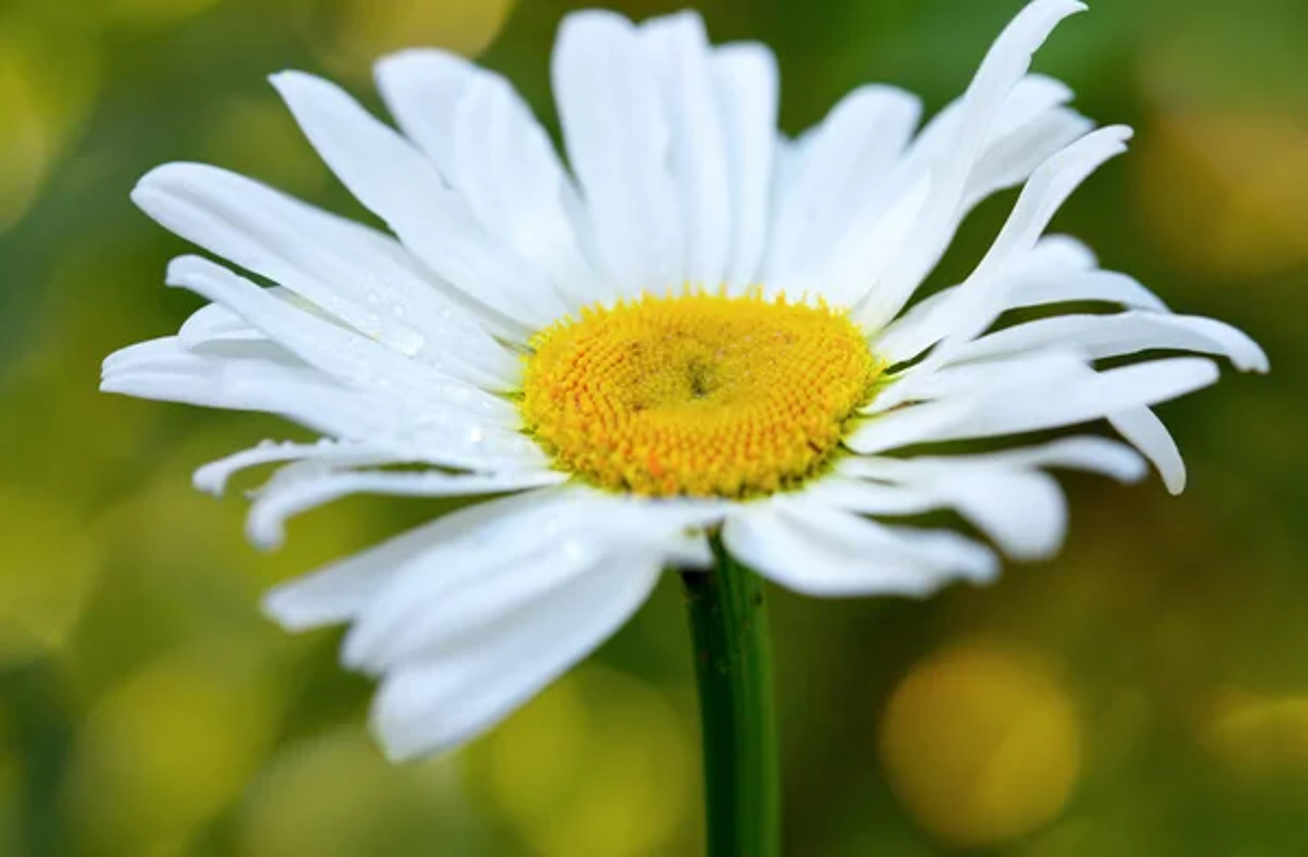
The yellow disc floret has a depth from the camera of 5 inches.
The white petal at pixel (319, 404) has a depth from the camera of 4 inches.
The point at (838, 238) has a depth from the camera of 5 inches.
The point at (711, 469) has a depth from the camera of 4 inches.
